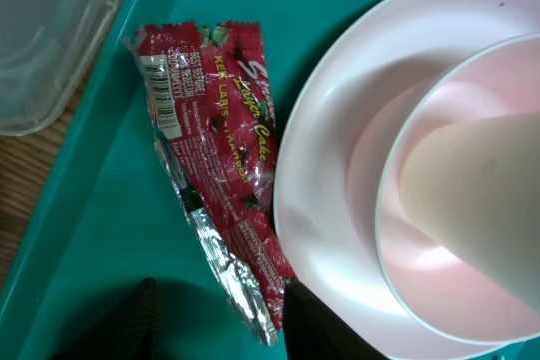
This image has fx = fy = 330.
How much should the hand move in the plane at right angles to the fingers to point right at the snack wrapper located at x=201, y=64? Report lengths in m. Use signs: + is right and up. (-0.009, +0.057)
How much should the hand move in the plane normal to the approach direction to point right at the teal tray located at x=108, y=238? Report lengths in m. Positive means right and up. (-0.056, -0.024)
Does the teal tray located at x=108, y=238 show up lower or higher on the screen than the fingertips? higher
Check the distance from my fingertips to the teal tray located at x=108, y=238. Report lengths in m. 0.086
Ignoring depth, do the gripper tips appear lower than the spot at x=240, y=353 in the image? no
